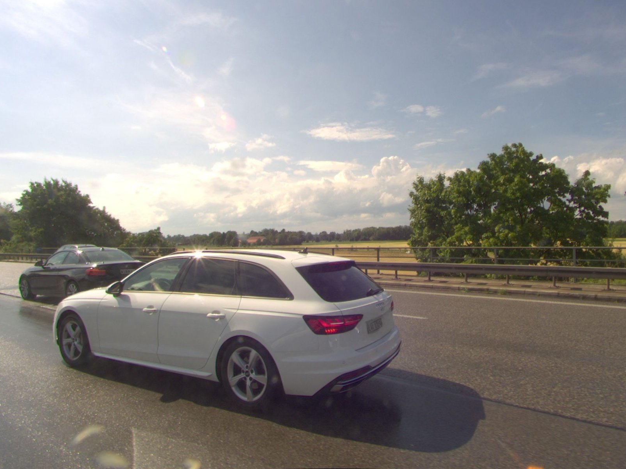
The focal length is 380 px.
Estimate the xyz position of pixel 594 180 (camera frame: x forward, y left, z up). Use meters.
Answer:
(18.84, -14.31, 2.65)

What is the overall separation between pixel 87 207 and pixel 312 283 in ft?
168

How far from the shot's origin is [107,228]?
50.0 metres

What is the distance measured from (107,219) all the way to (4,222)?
894 inches

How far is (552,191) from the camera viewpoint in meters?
19.1

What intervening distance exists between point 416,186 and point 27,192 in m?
45.4

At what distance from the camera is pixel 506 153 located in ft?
61.9

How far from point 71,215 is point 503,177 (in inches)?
1876

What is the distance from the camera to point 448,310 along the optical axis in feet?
27.8

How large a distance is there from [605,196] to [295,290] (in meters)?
20.8

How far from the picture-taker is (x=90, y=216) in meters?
48.0

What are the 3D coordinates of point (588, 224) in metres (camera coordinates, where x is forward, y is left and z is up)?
(18.49, -13.73, 0.46)

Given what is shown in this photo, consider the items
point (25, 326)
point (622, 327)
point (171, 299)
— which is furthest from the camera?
point (25, 326)

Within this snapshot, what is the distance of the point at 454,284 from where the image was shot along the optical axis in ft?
42.0

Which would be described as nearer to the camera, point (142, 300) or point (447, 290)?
point (142, 300)

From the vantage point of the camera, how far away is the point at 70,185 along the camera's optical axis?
47.4 metres

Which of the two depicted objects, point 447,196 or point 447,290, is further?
point 447,196

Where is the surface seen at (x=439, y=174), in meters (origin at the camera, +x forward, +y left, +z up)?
(21.36, -7.15, 3.23)

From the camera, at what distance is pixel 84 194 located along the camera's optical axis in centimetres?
4814

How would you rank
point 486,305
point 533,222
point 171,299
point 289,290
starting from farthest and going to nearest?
point 533,222 > point 486,305 > point 171,299 > point 289,290

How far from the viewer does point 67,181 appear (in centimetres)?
4693

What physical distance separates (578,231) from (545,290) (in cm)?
1166
